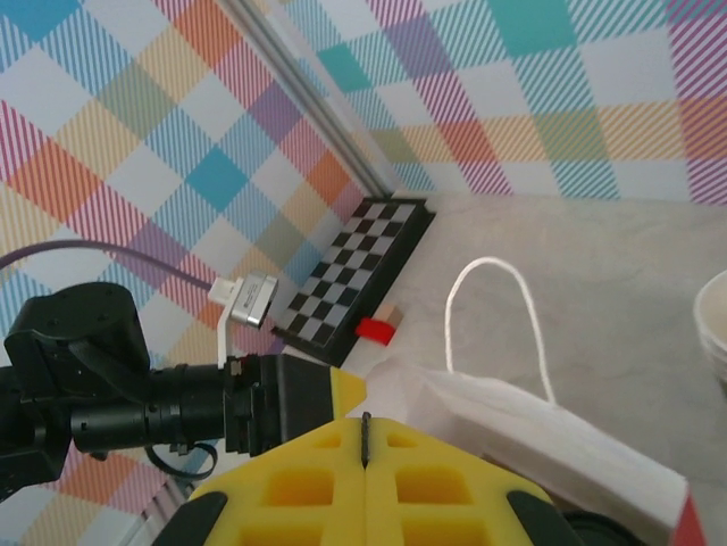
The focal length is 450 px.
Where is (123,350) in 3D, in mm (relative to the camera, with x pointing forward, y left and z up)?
(279, 148, -48)

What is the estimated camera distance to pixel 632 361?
1.670 ft

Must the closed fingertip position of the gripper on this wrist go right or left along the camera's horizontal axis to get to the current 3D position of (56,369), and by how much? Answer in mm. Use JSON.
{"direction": "left", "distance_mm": 185}

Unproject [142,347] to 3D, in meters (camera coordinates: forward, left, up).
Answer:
(0.295, 0.143, -0.048)

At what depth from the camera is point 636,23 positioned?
45.1 centimetres

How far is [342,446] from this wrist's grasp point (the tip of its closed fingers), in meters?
0.02

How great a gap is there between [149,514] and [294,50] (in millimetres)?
883

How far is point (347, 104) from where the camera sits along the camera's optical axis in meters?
0.85

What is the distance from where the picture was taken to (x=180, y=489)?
800mm

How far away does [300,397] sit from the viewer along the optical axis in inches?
11.27

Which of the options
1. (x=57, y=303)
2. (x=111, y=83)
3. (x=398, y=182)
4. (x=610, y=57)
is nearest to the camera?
(x=57, y=303)

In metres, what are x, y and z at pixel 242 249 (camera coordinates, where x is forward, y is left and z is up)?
(0.854, 0.221, 0.048)

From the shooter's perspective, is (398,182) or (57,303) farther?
(398,182)

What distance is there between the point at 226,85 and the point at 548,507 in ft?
2.78

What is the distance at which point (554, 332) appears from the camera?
1.918ft

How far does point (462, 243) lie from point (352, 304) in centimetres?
22.0

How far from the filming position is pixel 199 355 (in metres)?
0.83

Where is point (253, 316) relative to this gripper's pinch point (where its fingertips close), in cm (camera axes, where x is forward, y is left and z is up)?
(24.5, 8.0, 0.3)

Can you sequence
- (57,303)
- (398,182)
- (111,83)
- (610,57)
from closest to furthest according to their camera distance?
(57,303), (610,57), (111,83), (398,182)

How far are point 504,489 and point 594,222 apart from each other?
2.238 ft

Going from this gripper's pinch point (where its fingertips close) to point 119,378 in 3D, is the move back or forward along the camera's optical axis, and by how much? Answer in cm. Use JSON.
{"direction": "forward", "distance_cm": 18.6}

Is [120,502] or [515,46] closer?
[515,46]

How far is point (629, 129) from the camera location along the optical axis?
0.55m

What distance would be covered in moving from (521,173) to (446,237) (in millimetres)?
168

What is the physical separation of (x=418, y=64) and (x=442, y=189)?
0.28 metres

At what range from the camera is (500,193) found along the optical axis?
80.2cm
